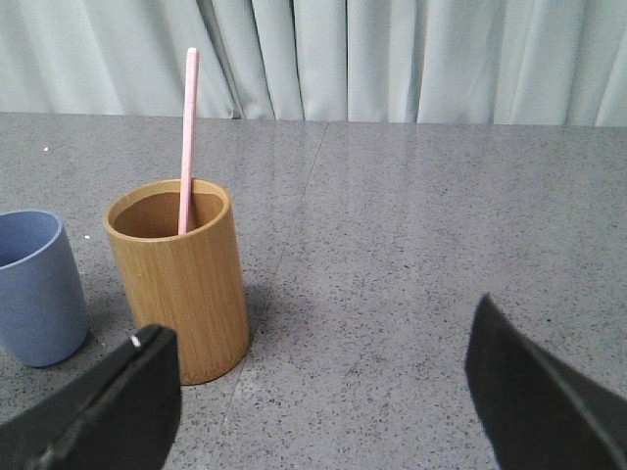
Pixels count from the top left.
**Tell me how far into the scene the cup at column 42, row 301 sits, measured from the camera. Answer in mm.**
Approx. 340mm.

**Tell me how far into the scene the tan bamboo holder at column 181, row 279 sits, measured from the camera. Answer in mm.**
Approx. 305mm.

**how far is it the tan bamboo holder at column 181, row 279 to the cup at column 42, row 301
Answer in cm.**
Approx. 11.3cm.

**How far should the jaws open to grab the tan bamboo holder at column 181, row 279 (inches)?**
Approx. 3.0in.

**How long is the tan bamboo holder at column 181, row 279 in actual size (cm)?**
Approx. 14.9cm.

